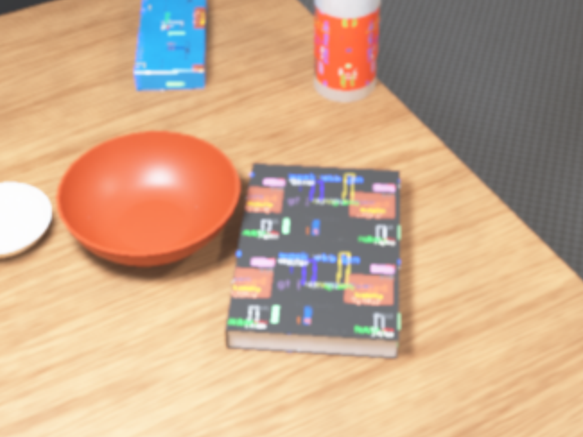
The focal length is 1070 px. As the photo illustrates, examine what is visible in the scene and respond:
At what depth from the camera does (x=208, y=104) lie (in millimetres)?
1153

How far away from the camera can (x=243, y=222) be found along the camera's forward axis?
98.9 centimetres

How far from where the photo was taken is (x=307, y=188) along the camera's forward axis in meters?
1.02

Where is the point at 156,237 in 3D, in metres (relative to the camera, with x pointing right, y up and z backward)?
(-0.127, -0.018, -1.003)

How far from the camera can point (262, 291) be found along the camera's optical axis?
0.93 meters

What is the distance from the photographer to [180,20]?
48.20 inches

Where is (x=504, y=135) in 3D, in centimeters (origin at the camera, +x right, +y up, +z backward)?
(45.9, 18.0, -229.4)

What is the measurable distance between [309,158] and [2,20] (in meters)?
0.45

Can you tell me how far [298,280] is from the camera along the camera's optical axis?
93.6 cm

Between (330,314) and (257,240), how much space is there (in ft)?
0.35

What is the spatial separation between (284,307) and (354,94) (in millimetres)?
323

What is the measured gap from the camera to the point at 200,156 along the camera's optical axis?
3.402ft

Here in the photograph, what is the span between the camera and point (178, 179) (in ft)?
3.43

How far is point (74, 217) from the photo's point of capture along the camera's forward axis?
0.99 metres

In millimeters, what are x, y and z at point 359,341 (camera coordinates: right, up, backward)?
(56, -102, -895)

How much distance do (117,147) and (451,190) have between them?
0.33m
